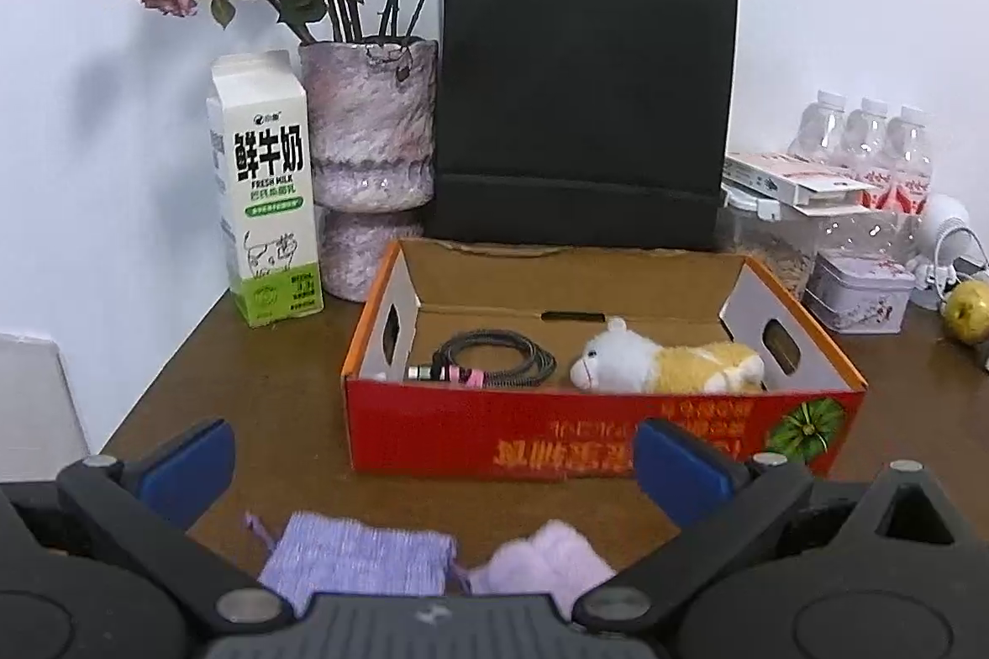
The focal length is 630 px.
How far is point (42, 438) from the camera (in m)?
0.844
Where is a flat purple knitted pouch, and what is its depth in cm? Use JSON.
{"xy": [355, 558], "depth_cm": 29.4}
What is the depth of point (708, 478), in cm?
10.1
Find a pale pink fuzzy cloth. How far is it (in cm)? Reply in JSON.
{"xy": [544, 566], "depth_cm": 24.9}
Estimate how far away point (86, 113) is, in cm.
64.7
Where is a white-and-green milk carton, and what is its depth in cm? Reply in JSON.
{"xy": [267, 205], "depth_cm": 50.3}
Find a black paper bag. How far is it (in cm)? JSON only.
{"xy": [586, 104], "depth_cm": 49.9}
